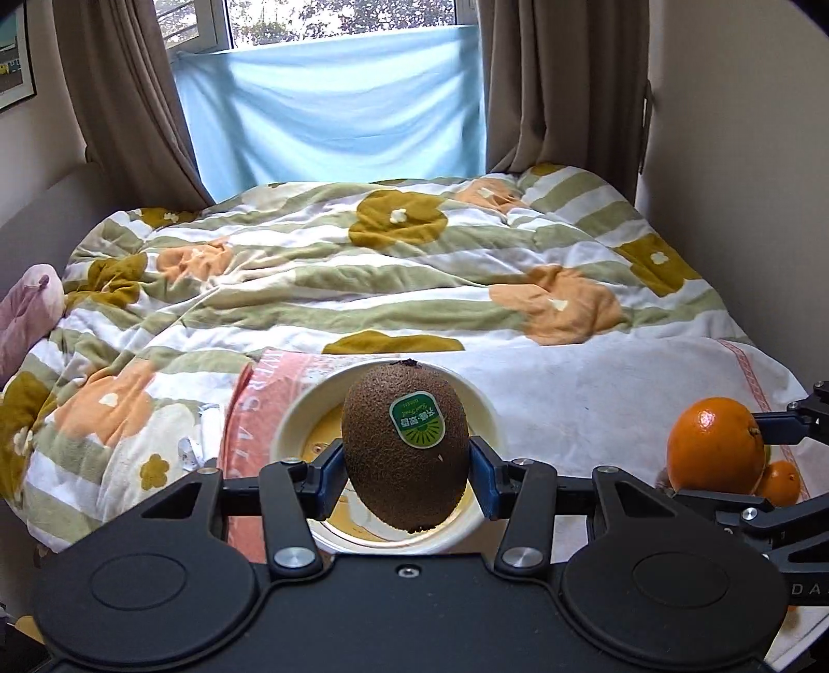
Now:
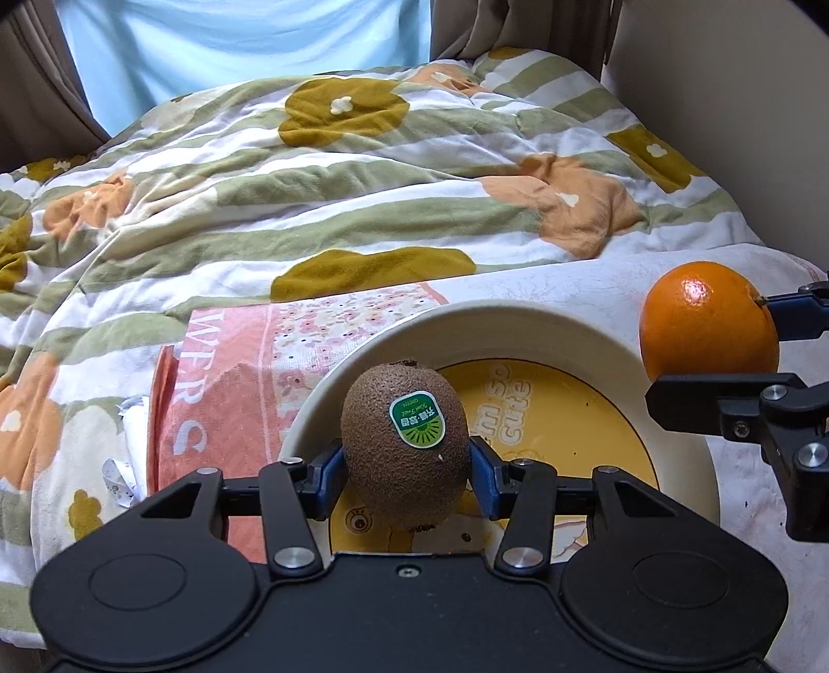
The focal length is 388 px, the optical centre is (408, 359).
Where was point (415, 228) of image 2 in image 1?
[430, 321]
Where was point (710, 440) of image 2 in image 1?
[544, 458]
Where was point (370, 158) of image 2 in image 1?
[411, 264]
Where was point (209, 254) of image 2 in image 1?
[283, 319]
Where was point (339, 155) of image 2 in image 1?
[389, 258]
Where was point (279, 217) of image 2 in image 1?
[338, 301]
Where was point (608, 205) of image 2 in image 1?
[593, 309]
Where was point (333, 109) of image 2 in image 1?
[392, 218]
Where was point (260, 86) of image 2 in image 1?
[339, 188]
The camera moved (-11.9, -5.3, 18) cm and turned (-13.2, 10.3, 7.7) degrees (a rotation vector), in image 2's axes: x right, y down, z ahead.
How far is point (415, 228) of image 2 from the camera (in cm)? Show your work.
In image 1: (430, 321)
Lens distortion: small
With the camera's turn undone = (430, 321) rotated by (13.2, -10.3, -7.7) degrees = (347, 228)
Shift in x = 347 − 415 = -68 px
Pixels from centre = 347 − 408 = -61 px
Depth = (focal length × move right − pixels from centre × move ahead) / shift = (388 × (-11.9) − (-61) × 18) / (-68) = (-4617.2 − (-1098)) / (-68) = -3519.2 / (-68) = 51.8 cm
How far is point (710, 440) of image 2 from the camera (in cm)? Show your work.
In image 1: (544, 458)
Lens distortion: too large to triangulate
Estimated depth ≈ 18.1 cm
